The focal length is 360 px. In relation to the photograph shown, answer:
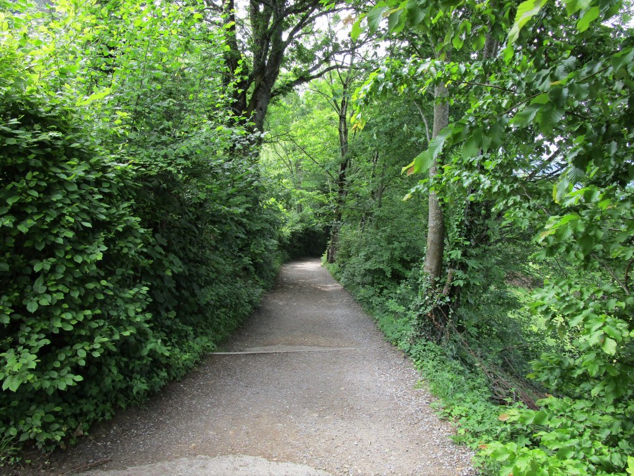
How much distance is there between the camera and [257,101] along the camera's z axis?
1141 cm

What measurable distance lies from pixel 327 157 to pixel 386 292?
33.7ft

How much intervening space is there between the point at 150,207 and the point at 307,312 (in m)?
5.94

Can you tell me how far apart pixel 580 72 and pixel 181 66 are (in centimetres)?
550

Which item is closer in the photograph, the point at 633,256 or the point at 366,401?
the point at 633,256

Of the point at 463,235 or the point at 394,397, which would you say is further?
the point at 463,235

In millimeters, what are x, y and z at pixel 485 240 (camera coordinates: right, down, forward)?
(3060, 39, 6523)

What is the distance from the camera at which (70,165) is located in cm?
330

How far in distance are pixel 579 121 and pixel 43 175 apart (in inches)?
166

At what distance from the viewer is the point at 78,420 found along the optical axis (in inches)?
134

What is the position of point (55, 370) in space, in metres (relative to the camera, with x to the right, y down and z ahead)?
(-2.27, 1.15, 3.12)

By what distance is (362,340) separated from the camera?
24.6 feet

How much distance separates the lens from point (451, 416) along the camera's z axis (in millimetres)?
4207

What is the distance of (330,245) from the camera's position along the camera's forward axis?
65.4ft

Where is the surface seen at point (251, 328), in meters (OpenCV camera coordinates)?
(-1.46, 2.01, 7.98)

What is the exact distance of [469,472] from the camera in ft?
10.8

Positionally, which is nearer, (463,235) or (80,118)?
(80,118)

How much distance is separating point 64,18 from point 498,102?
5000 millimetres

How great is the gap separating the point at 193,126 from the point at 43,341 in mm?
3587

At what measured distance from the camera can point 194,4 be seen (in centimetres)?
731

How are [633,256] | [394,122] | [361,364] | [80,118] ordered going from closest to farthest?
[633,256], [80,118], [361,364], [394,122]

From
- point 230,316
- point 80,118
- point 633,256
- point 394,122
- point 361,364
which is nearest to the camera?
point 633,256

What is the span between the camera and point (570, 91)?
58.0 inches
